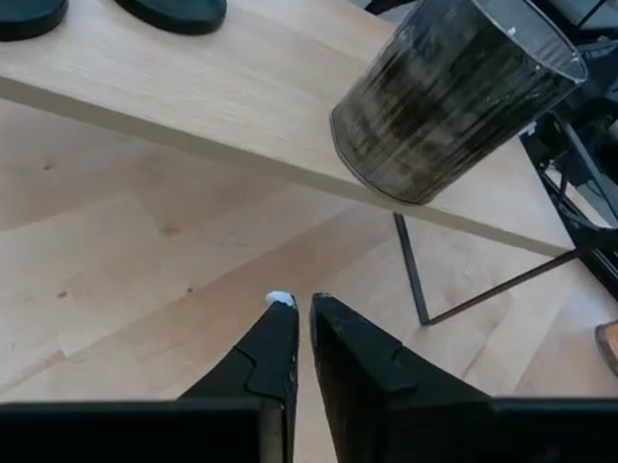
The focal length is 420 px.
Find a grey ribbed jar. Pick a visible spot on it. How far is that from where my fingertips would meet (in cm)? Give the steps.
Where the fingertips would meet: at (300, 308), depth ≈ 11.0 cm
Grey ribbed jar: at (478, 64), depth ≈ 16.4 cm
Ahead = object depth - fingertip depth = 16.4 - 11.0 = 5.4 cm
Right of the fingertips ≈ 7.6 cm
Down from the fingertips ≈ -8.7 cm
Distance = √(ahead² + right² + down²) = √(5.4² + 7.6² + (-8.7)²) = 12.8 cm
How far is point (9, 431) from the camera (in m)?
0.036
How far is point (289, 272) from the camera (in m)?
0.351
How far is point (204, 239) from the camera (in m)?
0.329
